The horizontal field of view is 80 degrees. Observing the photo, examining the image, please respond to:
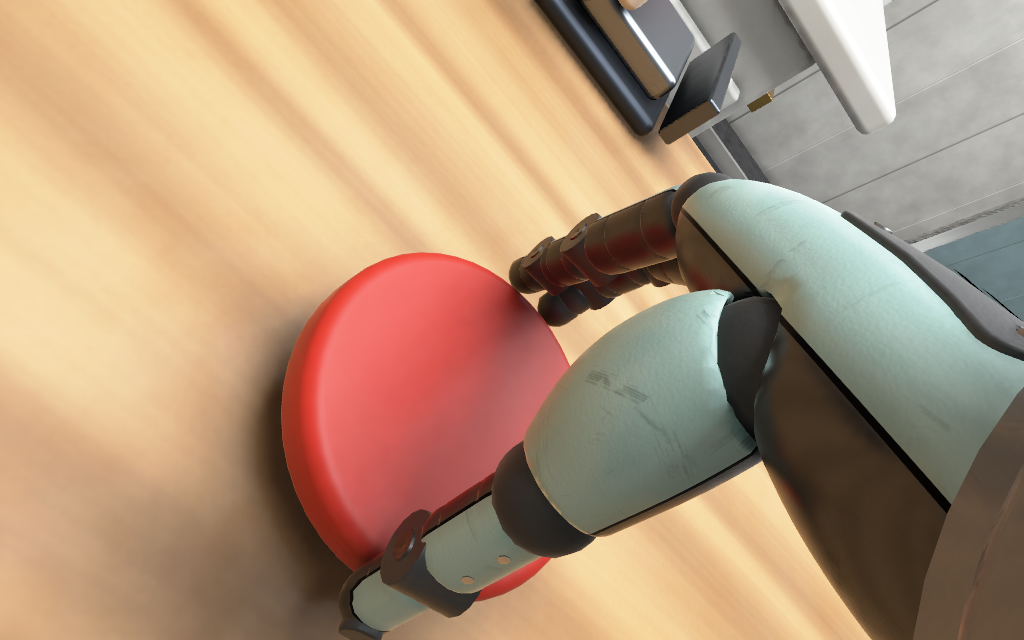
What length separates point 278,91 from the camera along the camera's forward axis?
18.8cm

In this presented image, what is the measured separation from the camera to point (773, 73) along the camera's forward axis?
706mm

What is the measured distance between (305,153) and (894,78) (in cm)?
305.7

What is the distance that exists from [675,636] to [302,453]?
0.173m

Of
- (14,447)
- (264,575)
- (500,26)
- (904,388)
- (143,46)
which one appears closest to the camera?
(904,388)

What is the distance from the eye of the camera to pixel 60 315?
13.1cm

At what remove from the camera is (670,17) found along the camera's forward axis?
34.9cm

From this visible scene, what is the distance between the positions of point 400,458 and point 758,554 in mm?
221

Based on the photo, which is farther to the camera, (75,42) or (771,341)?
(75,42)

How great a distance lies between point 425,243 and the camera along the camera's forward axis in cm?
20.8

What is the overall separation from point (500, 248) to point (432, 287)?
0.271ft

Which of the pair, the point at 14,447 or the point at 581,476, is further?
the point at 14,447

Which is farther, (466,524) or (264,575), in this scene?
(264,575)

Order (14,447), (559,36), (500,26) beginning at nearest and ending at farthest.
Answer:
(14,447) < (500,26) < (559,36)

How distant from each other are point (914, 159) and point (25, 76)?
3.297 metres

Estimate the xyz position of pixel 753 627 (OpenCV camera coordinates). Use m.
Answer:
(0.104, 0.132, 0.264)

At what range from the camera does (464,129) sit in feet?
0.792

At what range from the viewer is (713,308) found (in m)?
0.078

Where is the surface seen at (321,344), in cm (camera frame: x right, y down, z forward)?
(-4.0, 0.5, 12.9)

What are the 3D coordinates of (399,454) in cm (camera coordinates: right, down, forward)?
(-2.4, 2.9, 13.2)

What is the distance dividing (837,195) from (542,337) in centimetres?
327.0

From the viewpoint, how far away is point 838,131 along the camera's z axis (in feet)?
9.141

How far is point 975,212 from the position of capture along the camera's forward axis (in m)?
2.801
